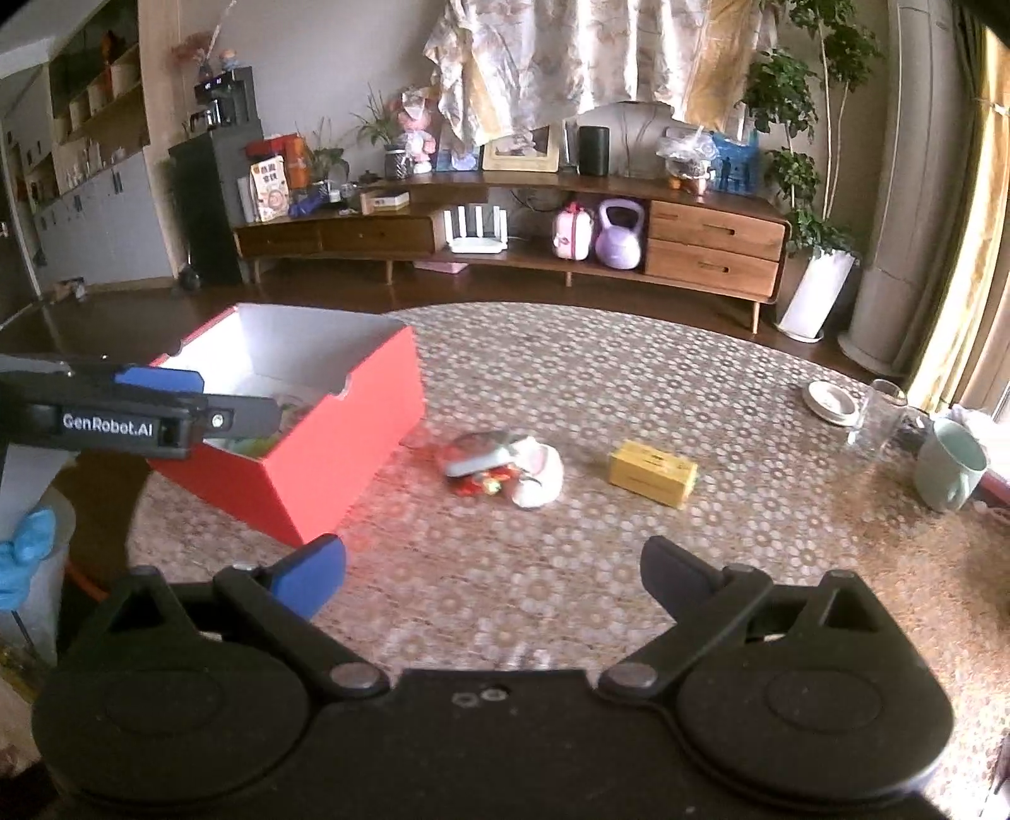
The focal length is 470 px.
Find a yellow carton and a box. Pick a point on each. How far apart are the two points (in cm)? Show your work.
Yellow carton: pixel (647, 471), depth ≈ 37.7 cm
Box: pixel (373, 383), depth ≈ 39.6 cm
Offset across the image ≈ 24.3 cm
Depth offset = 39.6 − 37.7 = 1.9 cm
Total distance = √(offset across the image² + depth offset²) = √(24.3² + 1.9²) = 24.4 cm
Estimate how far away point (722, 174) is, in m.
1.481
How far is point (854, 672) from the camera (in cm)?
4.6
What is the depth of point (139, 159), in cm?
182.3
